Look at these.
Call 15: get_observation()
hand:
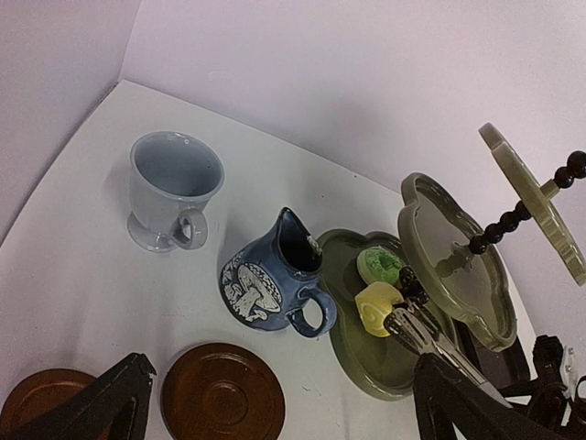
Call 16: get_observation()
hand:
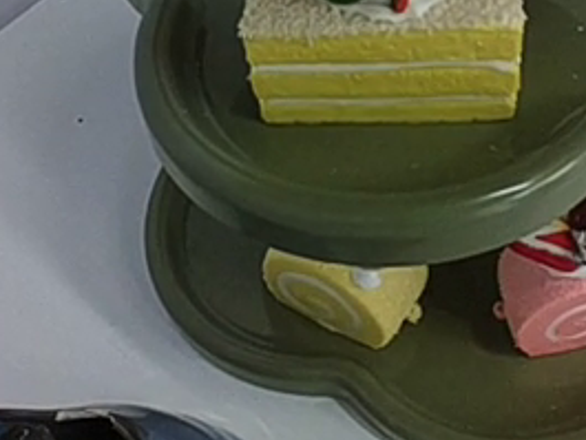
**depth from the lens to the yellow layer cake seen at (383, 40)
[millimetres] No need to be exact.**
The z-distance from the camera to the yellow layer cake seen at (383, 40) is 166 mm.

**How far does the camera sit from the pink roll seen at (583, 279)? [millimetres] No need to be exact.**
The estimated depth of the pink roll seen at (583, 279) from the camera is 244 mm.

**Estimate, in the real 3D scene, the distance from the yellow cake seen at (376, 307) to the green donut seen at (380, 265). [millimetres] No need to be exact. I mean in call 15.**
The estimated distance from the green donut seen at (380, 265) to the yellow cake seen at (376, 307) is 98 mm.

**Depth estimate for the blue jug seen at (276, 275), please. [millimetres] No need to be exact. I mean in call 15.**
The blue jug seen at (276, 275) appears at a camera distance of 266 mm.

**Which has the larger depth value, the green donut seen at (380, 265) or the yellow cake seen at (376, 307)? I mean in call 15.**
Between the yellow cake seen at (376, 307) and the green donut seen at (380, 265), the one that lies farther from the camera is the green donut.

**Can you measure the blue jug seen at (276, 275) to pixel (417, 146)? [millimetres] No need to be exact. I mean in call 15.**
The estimated distance from pixel (417, 146) to the blue jug seen at (276, 275) is 482 mm.

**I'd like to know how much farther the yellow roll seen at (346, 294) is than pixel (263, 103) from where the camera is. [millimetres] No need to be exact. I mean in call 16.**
How much farther the yellow roll seen at (346, 294) is than pixel (263, 103) from the camera: 81 mm.

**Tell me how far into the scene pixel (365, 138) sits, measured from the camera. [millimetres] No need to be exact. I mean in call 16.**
The z-distance from the camera to pixel (365, 138) is 186 mm.

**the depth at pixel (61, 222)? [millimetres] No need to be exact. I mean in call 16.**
The distance from the camera to pixel (61, 222) is 370 mm.

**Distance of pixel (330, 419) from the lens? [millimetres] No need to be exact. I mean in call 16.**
The distance between the camera and pixel (330, 419) comes out to 290 mm.

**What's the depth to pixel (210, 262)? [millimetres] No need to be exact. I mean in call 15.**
The camera sees pixel (210, 262) at a depth of 327 mm.

